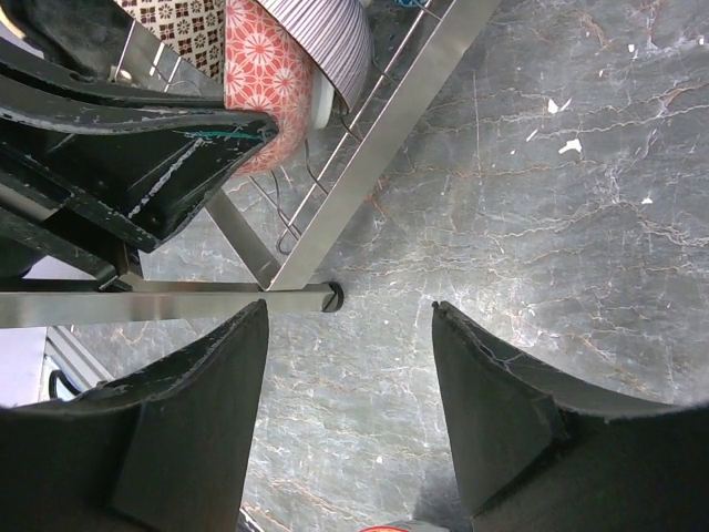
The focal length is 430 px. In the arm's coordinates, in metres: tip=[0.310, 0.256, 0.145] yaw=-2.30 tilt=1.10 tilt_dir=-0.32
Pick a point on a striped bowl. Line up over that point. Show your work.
Striped bowl: pixel (330, 28)
Going straight down, the gripper lands at: (489, 308)
Error right in the picture: about -0.031 m
Error up in the picture: about 0.131 m
Picture right, in the arm's axes = (cos(yaw), sin(yaw)) = (cos(-2.30), sin(-2.30)) = (-0.666, -0.746)
Picture up, in the arm's axes = (-sin(yaw), cos(yaw)) = (0.746, -0.666)
Move = error right * picture right + error up * picture up = -0.031 * (-0.666, -0.746) + 0.131 * (0.746, -0.666) = (0.118, -0.064) m
New position = tip + move = (0.310, 0.256) + (0.118, -0.064) = (0.428, 0.192) m
Length of the move = sqrt(0.118^2 + (-0.064)^2) = 0.134 m
Lined up to begin with (within 0.02 m)? 0.134 >= 0.02, so no
